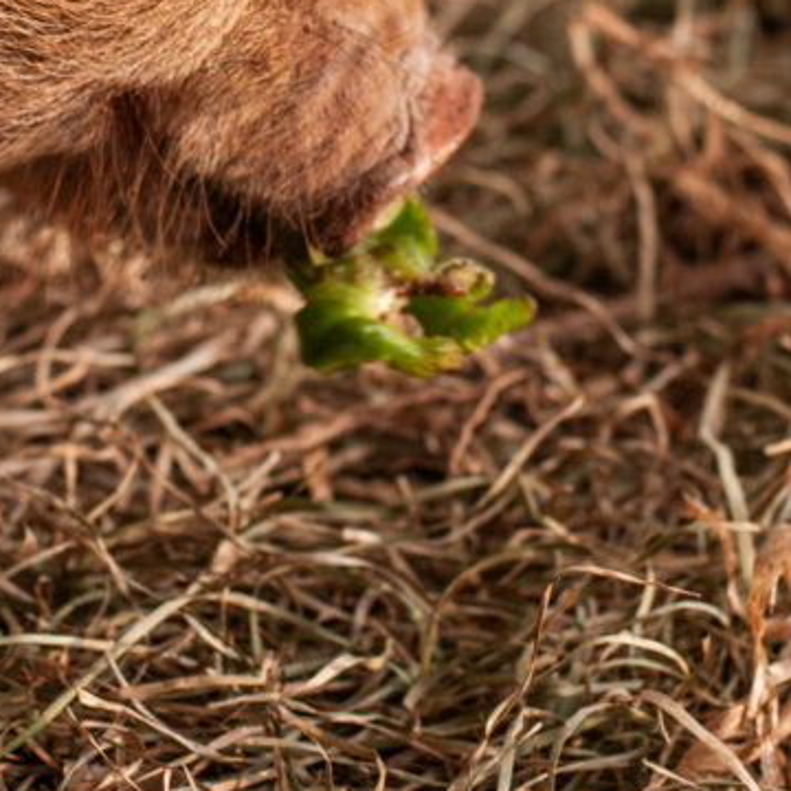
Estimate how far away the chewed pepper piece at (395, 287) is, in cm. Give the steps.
Edges: (302, 362), (488, 269)
Real span ≈ 20.3 cm
Span in the image = √((488 - 302)² + (362 - 269)²) = 208 px
Focal length ≈ 2030 px
Depth = focal length × real span / span in the image = 2030 × 20.3 / 208 = 198.1 cm
